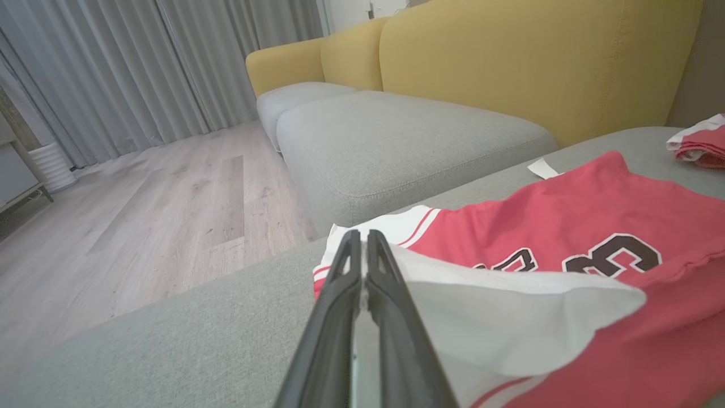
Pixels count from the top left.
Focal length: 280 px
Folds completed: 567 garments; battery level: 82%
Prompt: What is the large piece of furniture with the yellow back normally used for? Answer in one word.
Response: Sitting

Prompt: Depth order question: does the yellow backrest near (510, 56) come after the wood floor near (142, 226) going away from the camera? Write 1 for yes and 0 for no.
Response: 0

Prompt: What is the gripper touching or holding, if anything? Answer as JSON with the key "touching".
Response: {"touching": "white fabric"}

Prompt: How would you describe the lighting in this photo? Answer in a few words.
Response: Bright, soft indoor light

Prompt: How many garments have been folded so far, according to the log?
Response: So far, 567 garments have been folded.

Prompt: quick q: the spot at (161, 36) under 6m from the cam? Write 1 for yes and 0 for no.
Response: 1

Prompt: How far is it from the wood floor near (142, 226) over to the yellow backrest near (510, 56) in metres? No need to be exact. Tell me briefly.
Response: The wood floor near (142, 226) and the yellow backrest near (510, 56) sit about 1.7m from each other.

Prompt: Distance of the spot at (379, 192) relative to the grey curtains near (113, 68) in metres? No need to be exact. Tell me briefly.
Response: The 3D distance between the grey curtains near (113, 68) and the spot at (379, 192) comes to 3.5m.

